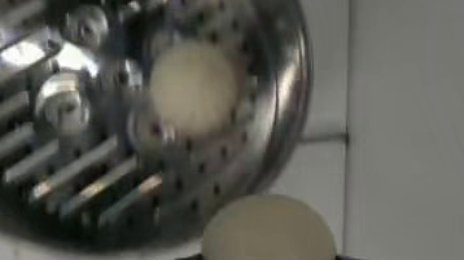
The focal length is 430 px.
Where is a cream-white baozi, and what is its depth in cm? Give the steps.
Position in the image: (266, 249)
Edges: (202, 249), (336, 249)
Size in pixels = 336 - 202 = 134 px
Physical size ≈ 7.1 cm
Distance = focal length * physical size / size in pixels = 430 * 7.1 / 134 = 22.8 cm
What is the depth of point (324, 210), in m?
0.576
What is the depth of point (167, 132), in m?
0.363
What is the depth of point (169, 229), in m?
0.334
